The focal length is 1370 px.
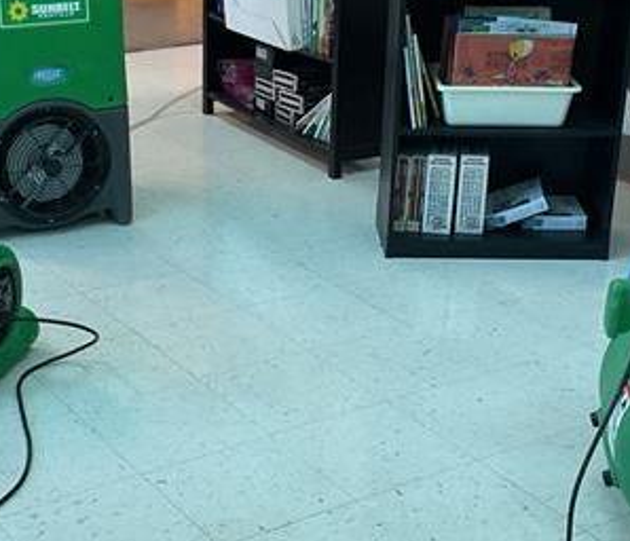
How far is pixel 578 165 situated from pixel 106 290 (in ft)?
4.66

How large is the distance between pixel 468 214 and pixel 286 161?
1.01 meters

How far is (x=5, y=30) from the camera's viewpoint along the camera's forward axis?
3.58m

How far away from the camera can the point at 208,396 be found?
118 inches

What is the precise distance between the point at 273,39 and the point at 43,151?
3.54 ft

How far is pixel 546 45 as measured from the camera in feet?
11.9

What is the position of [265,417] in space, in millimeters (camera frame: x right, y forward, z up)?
(-106, 2903, -311)

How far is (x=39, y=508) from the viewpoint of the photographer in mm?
2554

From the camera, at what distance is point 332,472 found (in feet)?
8.85

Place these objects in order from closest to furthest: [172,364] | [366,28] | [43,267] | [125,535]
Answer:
[125,535]
[172,364]
[43,267]
[366,28]

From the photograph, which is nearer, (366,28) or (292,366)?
(292,366)

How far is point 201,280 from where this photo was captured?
3.64 m

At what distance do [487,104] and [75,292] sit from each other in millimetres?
1201

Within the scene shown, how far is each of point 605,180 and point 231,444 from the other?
1.57 metres

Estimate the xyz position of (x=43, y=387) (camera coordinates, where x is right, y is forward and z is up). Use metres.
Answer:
(-0.60, 3.01, -0.26)

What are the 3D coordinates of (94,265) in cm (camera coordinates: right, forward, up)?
(-60, 372, 1)

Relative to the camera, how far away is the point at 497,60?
364 cm

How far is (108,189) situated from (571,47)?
1360 millimetres

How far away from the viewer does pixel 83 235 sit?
12.9ft

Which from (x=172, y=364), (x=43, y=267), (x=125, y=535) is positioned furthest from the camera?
(x=43, y=267)

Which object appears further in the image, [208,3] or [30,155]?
[208,3]

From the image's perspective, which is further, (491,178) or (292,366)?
(491,178)

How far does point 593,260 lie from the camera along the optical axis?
385 cm
